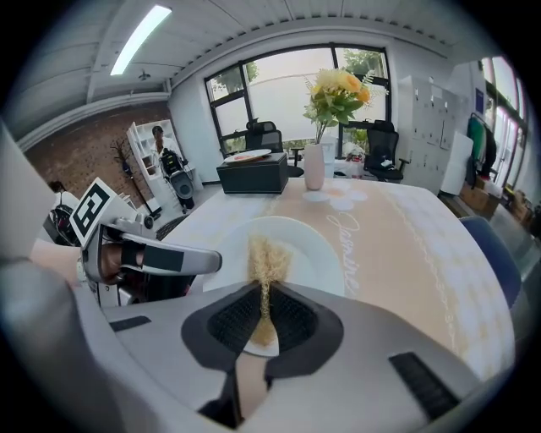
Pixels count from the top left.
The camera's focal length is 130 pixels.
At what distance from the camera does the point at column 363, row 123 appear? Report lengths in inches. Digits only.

61.6

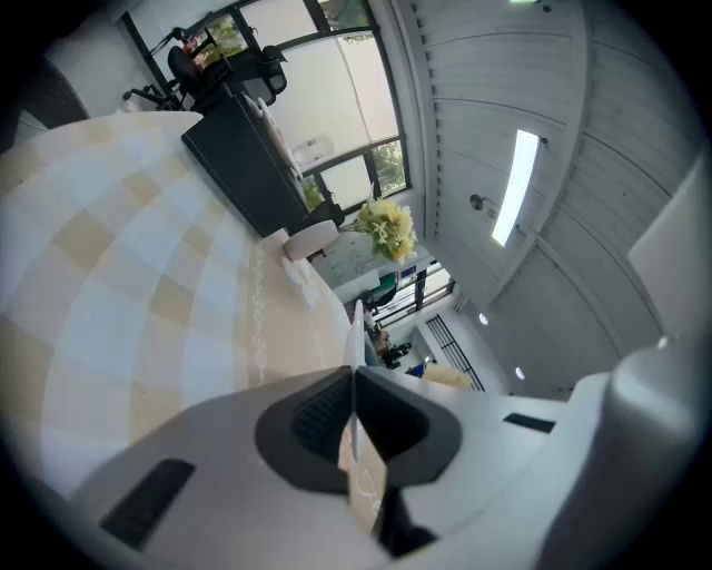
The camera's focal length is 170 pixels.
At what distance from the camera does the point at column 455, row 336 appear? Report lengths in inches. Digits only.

140.7

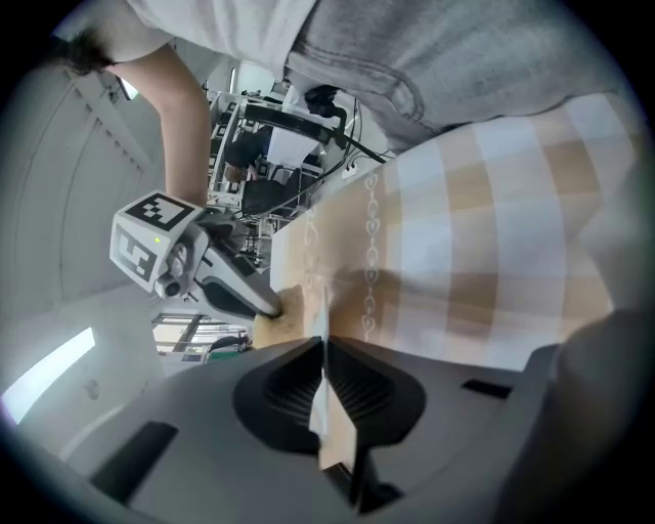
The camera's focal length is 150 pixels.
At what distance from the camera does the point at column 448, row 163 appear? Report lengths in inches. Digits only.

3.4

